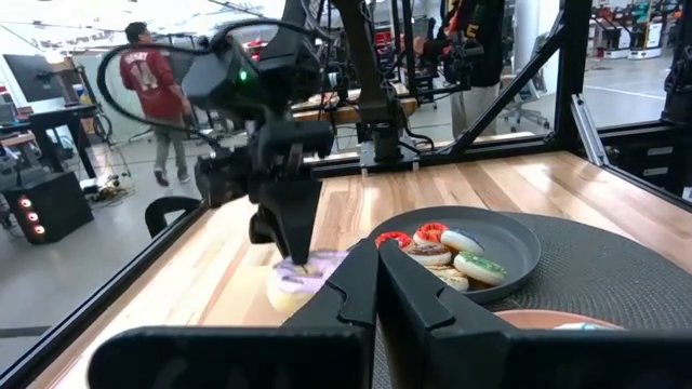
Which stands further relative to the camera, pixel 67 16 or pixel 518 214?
pixel 67 16

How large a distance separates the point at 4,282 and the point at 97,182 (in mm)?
1458

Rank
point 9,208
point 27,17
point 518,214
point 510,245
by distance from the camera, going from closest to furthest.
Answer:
point 510,245
point 518,214
point 9,208
point 27,17

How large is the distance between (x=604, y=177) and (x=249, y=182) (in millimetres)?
565

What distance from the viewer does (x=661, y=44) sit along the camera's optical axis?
386.8cm

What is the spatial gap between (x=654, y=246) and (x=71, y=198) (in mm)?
3913

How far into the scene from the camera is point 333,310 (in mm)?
63

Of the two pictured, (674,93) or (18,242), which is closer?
(674,93)

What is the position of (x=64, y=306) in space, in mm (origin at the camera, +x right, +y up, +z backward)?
(-1653, -631, -2010)

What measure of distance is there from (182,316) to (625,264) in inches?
18.94

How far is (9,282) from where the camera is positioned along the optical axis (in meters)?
2.359

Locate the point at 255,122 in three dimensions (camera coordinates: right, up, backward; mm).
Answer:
(-95, 77, -358)

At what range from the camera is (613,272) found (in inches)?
13.92

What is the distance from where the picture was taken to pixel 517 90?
2.211 ft

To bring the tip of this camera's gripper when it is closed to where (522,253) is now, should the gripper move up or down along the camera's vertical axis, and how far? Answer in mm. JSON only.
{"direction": "down", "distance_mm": 44}

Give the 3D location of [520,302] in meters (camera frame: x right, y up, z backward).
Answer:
(0.165, -0.100, -0.334)

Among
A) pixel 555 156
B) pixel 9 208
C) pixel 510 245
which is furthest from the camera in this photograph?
pixel 9 208

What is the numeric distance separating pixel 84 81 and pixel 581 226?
4909mm

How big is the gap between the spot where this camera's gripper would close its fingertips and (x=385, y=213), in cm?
45.2

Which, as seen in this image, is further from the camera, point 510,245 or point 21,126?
point 21,126

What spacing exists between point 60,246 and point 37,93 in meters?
1.818

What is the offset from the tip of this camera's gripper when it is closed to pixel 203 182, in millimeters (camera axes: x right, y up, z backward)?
(-152, 35, -233)

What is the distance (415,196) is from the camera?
1.985ft

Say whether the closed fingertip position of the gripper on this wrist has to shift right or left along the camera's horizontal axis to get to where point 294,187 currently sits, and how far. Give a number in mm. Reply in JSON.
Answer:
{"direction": "left", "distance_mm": 61}

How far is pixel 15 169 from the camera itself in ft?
10.332

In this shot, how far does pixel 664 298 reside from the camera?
312mm

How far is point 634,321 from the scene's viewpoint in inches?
11.47
